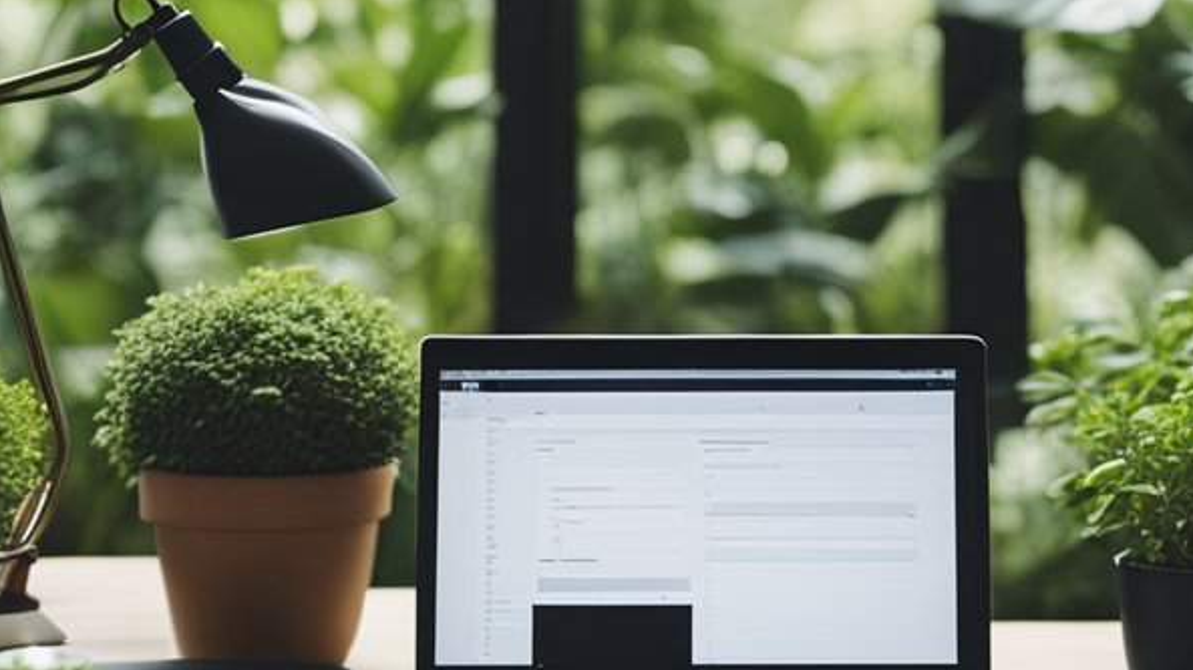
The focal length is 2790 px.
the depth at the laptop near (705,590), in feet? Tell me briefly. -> Depth: 5.3 feet.
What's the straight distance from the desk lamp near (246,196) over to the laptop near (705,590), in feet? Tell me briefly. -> Estimated: 1.1 feet.
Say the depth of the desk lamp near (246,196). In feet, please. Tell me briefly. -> Roughly 5.1 feet.
